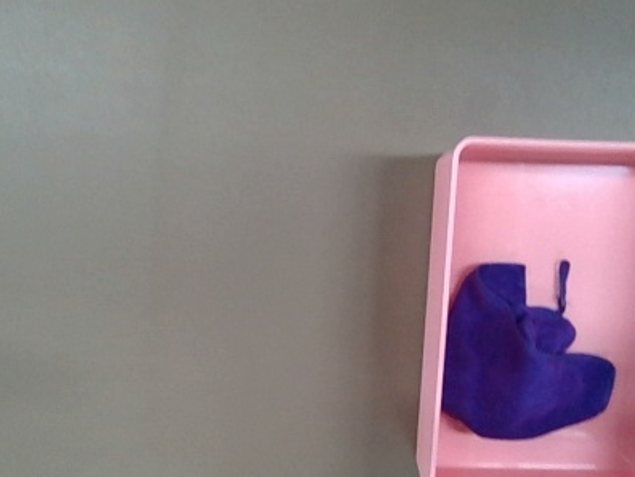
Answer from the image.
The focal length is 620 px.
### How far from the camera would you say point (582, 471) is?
59.9 cm.

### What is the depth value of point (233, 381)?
58.1 cm.

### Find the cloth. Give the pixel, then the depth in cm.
(512, 375), 54.4 cm

